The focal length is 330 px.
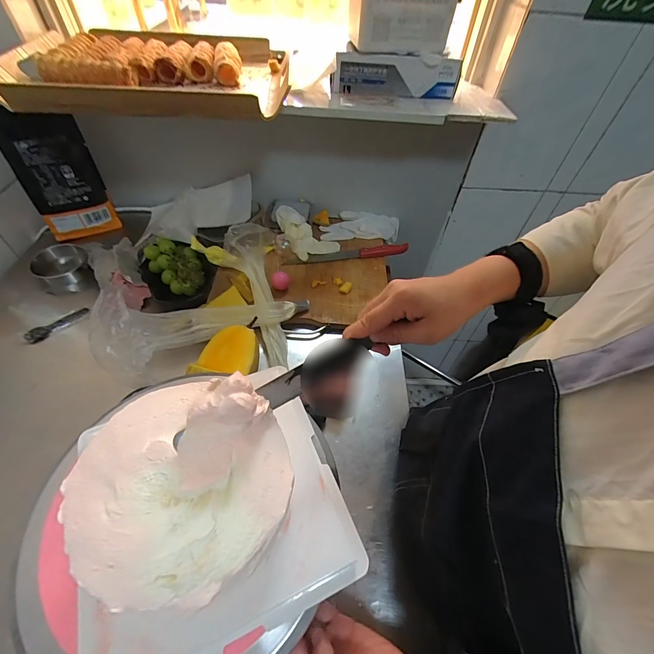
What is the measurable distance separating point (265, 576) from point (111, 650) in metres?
0.119

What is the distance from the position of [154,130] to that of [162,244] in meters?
0.219

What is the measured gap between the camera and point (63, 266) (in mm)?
685

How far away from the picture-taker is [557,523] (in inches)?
7.48

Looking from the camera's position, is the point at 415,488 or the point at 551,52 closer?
the point at 415,488

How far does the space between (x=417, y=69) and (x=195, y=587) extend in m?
0.747

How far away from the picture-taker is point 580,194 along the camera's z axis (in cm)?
77.6

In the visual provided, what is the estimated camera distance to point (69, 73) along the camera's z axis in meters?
0.509

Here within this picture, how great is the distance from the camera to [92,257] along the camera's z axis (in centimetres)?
68.7

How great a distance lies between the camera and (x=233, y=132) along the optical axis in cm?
63.3

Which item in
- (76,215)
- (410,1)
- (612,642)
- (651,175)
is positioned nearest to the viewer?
(612,642)

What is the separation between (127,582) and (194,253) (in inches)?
22.04

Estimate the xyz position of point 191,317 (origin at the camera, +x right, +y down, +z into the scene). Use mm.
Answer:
(-228, -16, 558)

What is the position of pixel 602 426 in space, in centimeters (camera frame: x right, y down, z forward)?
(15.8, 5.7, 19.1)

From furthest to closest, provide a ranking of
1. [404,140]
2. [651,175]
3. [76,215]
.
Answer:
[76,215], [404,140], [651,175]

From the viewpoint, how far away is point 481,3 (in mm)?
682

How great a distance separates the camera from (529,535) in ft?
0.669

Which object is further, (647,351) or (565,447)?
(565,447)

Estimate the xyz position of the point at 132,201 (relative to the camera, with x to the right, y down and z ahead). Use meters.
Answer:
(-0.469, -0.301, 0.797)

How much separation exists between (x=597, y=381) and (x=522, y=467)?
0.070 m

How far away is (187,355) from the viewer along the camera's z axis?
584 mm

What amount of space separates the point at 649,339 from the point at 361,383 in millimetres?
408
